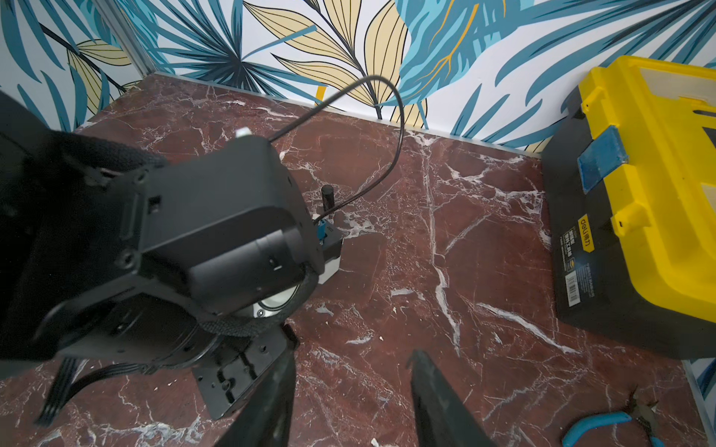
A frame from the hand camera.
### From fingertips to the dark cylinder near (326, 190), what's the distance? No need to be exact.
13 inches

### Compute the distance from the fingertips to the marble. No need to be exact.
12 inches

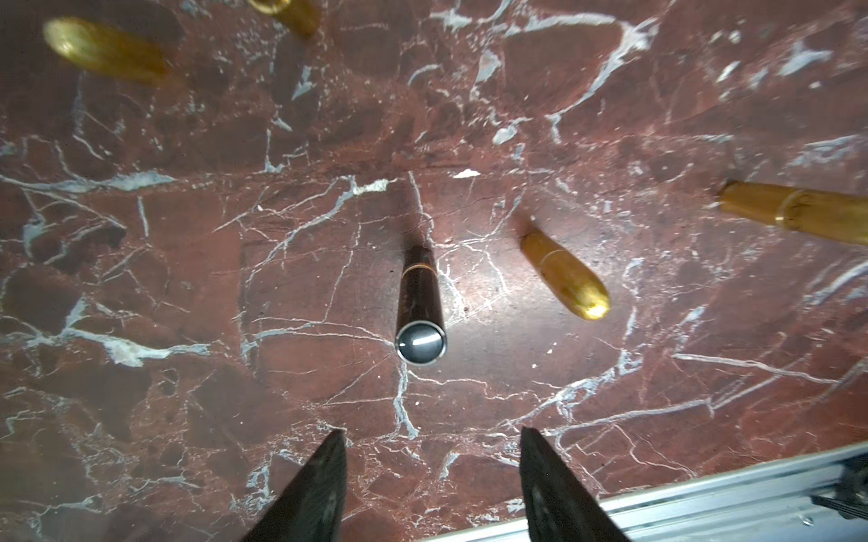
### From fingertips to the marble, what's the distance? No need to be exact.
7 inches

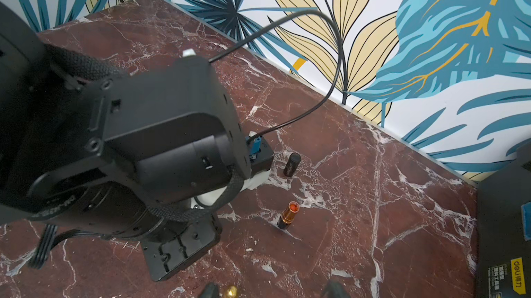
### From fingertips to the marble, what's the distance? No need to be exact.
15 inches

